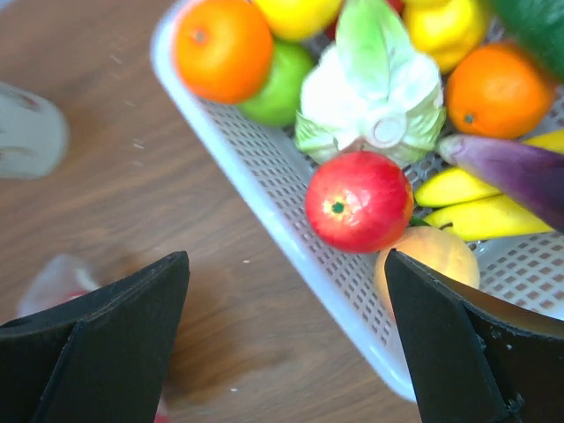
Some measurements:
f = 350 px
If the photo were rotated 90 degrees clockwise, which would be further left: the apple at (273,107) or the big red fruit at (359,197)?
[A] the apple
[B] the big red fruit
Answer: B
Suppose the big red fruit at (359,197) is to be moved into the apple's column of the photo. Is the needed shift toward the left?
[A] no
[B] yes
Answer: B
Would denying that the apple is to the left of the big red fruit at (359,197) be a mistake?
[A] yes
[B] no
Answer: A
